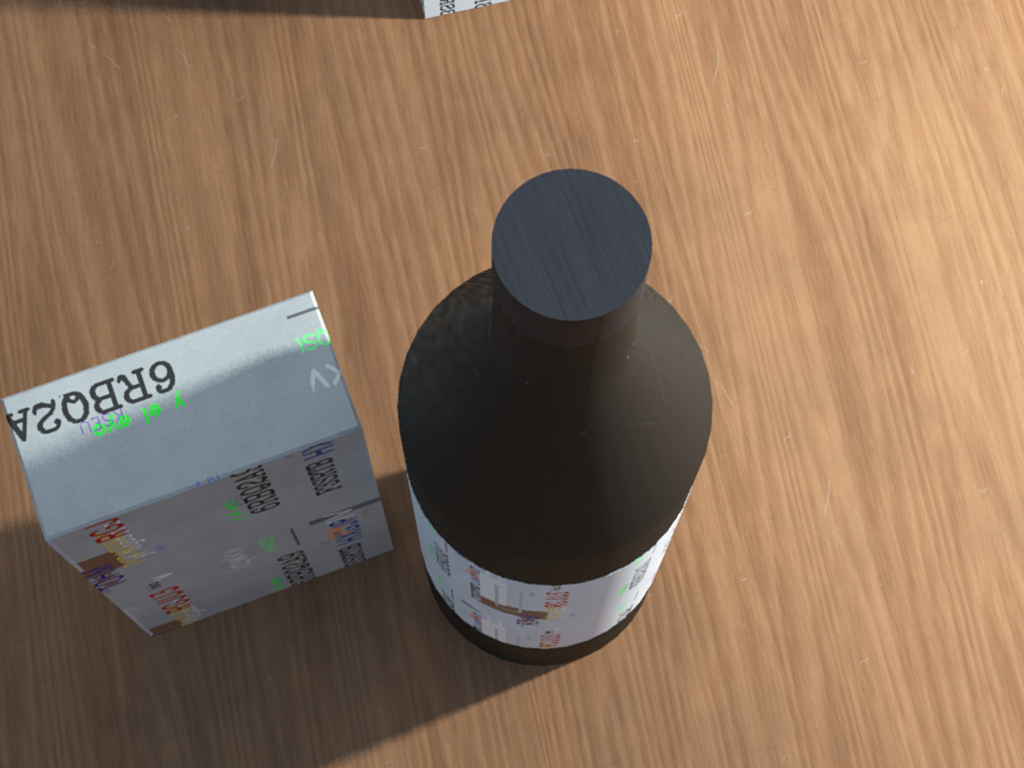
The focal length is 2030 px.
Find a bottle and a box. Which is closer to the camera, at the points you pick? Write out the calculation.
Bottle: at (552, 426), depth ~ 43.9 cm
Box: at (204, 467), depth ~ 50.9 cm
Depths: 43.9 < 50.9
Answer: bottle
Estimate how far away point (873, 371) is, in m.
0.685
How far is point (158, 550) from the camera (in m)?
0.554
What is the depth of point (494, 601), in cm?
55.4
